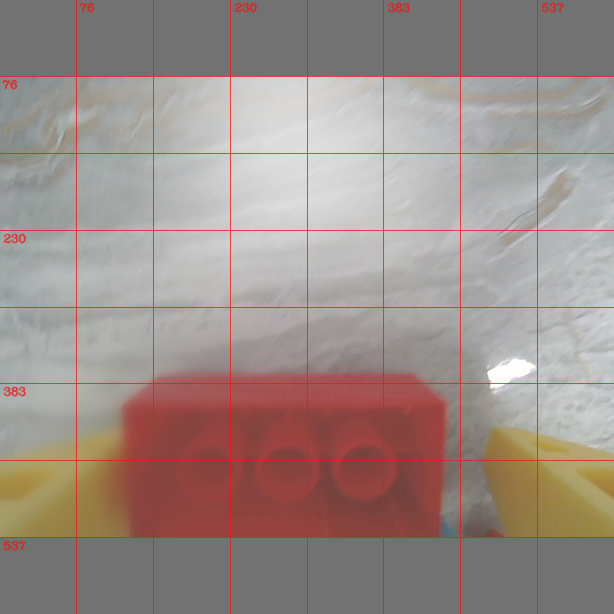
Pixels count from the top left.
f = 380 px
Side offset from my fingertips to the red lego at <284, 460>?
Estimate: 0.7 cm to the left.
